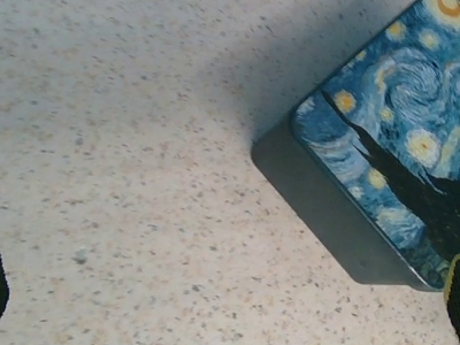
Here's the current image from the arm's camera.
the Starry Night box at (401, 160) approach depth from the fingertips: 15.0 centimetres
the Starry Night box at (401, 160) L/R of the fingertips: Right
